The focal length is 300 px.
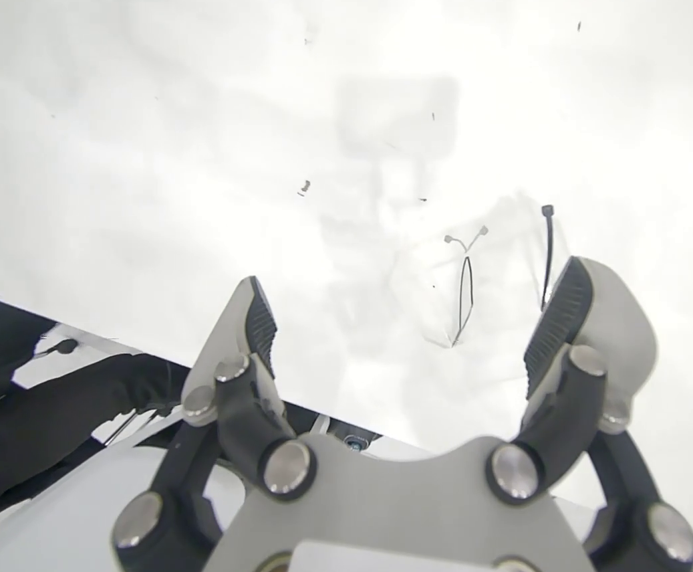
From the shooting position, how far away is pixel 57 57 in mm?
202

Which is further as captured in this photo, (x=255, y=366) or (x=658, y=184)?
(x=658, y=184)

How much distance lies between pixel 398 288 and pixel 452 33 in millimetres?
153

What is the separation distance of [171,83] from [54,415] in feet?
3.07

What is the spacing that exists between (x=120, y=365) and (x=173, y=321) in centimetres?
75.4

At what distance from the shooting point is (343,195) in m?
0.19

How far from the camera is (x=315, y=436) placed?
69 millimetres

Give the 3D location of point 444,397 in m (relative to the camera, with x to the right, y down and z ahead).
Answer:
(0.086, 0.095, 0.253)

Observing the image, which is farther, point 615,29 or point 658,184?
point 658,184

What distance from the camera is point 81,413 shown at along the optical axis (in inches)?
34.09

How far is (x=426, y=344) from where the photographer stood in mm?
231

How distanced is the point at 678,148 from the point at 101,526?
0.48 m

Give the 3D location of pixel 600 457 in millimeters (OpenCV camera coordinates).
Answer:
(59, 40, 63)

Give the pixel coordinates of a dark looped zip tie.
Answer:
(465, 292)

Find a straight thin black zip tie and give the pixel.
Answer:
(548, 249)

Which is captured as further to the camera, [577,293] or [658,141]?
[658,141]

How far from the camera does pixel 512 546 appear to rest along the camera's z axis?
1.94 inches

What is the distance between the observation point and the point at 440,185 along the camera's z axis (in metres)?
0.17

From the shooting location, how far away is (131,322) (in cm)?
31.2
